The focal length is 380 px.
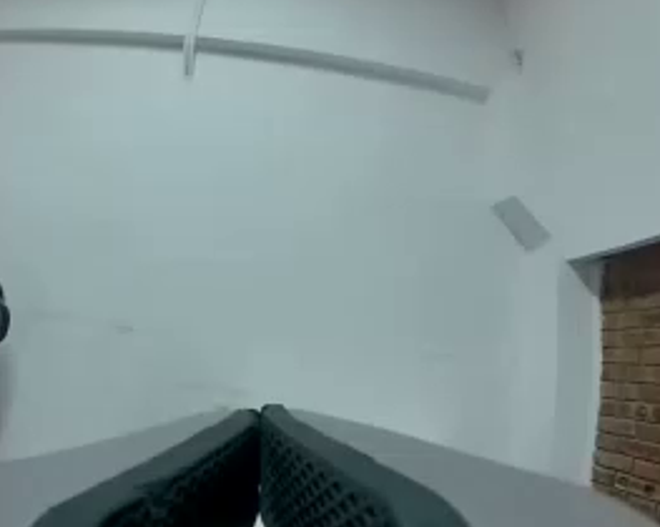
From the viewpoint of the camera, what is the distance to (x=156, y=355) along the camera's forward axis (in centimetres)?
125.2

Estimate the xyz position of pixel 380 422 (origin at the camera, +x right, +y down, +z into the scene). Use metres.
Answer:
(0.191, 0.579, 1.374)

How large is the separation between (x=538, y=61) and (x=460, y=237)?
3.161ft

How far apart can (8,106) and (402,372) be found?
2.046 meters

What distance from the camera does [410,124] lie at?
161.7cm

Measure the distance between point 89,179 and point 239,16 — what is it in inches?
39.52

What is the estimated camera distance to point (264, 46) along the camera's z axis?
1478 millimetres

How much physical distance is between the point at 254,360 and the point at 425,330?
0.646 metres

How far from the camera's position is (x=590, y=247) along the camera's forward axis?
1.353 meters

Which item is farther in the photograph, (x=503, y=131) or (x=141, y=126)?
(x=503, y=131)

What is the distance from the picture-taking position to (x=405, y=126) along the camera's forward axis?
1.609 meters

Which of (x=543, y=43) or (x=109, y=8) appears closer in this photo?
(x=109, y=8)

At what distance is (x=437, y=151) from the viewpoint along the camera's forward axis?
5.324ft

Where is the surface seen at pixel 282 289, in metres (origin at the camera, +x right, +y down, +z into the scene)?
(-0.171, 0.098, 1.382)

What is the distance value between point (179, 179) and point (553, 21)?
184.4 centimetres

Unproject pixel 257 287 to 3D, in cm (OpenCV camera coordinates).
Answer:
(-26.1, 9.0, 136.5)

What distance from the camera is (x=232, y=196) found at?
1401 millimetres

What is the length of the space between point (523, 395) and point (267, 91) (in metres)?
1.656

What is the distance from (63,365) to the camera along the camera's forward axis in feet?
3.840

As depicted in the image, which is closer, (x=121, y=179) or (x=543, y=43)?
(x=121, y=179)

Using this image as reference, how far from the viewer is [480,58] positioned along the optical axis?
1.705 meters
